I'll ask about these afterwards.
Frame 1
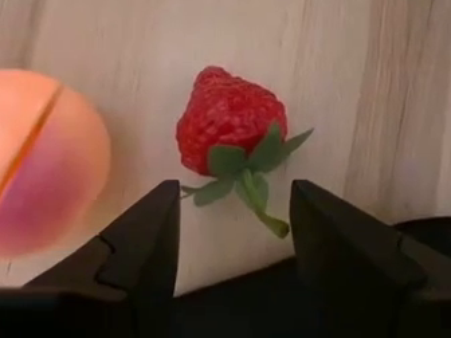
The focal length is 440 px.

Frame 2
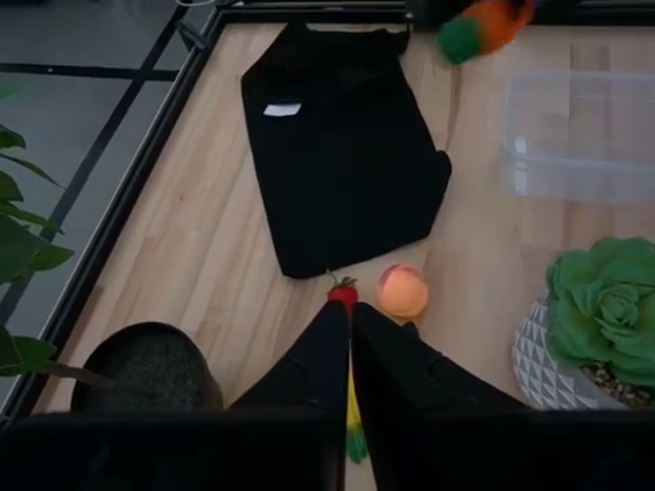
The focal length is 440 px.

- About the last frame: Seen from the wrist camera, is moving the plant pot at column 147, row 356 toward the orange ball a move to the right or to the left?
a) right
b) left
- a)
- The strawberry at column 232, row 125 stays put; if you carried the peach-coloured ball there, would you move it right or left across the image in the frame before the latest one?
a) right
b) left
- a)
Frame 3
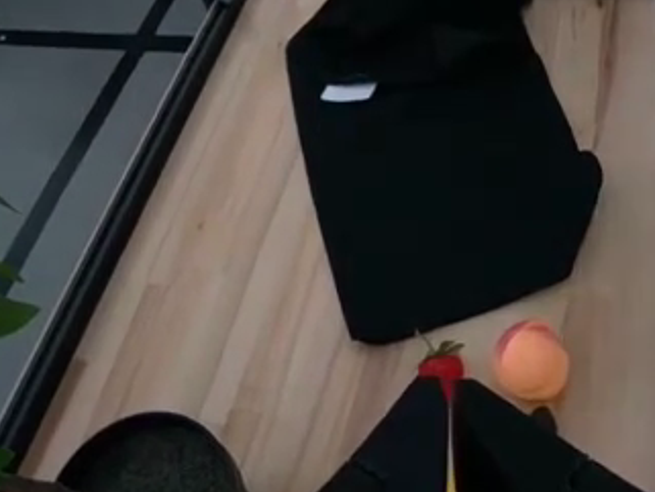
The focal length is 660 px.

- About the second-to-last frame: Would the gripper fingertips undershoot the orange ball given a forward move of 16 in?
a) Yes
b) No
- b)
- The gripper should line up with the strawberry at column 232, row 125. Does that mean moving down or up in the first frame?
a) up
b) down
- a)
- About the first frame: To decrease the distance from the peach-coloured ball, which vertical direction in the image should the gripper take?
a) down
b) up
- b)
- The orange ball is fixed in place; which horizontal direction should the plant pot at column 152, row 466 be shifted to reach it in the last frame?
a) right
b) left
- a)
